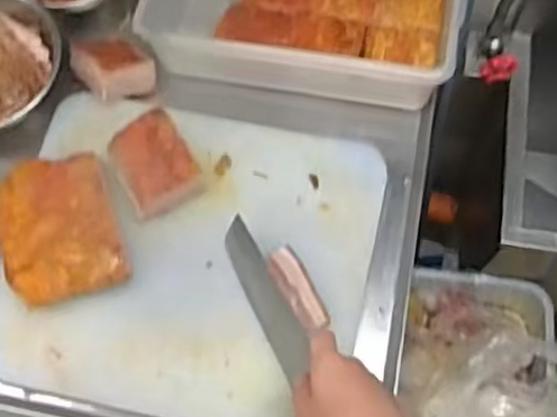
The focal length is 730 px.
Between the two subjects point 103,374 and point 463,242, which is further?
point 463,242

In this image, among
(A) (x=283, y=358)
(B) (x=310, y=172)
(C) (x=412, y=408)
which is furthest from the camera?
(C) (x=412, y=408)

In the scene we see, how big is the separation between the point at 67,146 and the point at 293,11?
0.31m

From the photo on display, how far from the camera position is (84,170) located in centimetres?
77.5

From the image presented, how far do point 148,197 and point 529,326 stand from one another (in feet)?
2.25

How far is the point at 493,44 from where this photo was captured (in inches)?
40.50

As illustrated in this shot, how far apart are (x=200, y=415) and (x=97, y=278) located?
0.18 m

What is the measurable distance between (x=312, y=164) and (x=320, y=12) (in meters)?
0.19

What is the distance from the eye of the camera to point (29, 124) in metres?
0.92

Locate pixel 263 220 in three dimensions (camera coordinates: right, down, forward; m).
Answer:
(-0.017, 0.013, 0.803)

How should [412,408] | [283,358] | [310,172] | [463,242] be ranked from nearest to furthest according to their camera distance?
[283,358]
[310,172]
[412,408]
[463,242]

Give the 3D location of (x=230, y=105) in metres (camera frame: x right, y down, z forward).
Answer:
(-0.058, -0.125, 0.893)

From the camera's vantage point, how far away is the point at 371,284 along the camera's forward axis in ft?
2.63

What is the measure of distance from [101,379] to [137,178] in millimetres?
214

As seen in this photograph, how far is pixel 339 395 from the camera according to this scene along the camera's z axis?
2.025ft

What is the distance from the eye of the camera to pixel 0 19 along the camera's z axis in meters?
0.89

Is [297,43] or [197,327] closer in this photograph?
[197,327]

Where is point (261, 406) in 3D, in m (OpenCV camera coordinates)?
(-0.018, 0.201, 0.745)

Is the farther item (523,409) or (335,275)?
(523,409)

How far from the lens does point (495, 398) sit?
1.04 m

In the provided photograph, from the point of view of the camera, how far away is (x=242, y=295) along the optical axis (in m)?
0.77

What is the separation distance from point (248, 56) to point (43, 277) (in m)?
0.34

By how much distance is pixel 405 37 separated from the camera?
85.5cm
